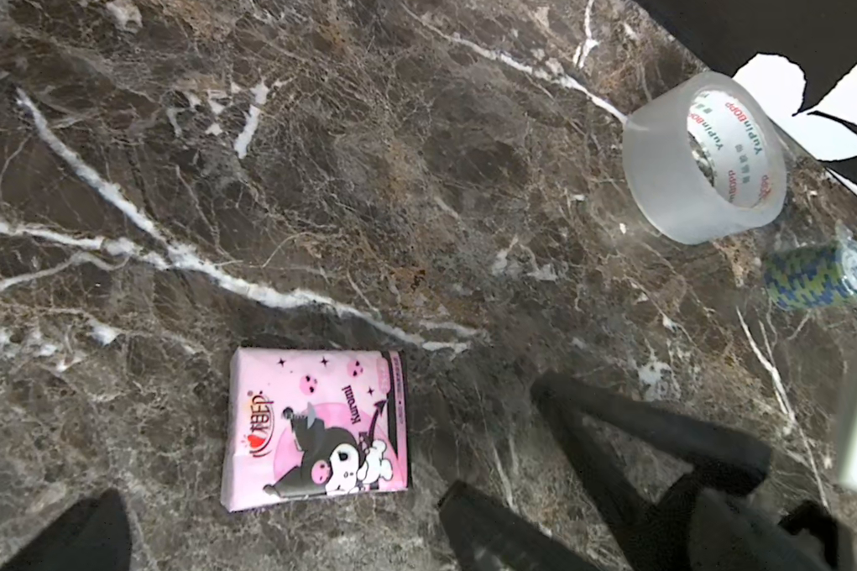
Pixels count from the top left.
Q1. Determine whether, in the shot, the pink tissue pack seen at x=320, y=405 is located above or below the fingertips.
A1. above

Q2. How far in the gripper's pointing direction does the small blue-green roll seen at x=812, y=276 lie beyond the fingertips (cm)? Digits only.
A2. 25.1

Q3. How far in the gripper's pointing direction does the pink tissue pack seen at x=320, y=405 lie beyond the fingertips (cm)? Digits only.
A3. 10.2

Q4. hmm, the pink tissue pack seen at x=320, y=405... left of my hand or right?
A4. left

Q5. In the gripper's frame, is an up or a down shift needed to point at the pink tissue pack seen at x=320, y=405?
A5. down

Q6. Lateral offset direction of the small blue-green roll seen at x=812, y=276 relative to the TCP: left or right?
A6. right

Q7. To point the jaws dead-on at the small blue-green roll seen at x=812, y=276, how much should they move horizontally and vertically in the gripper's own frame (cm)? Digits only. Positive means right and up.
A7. 26.0, -12.1

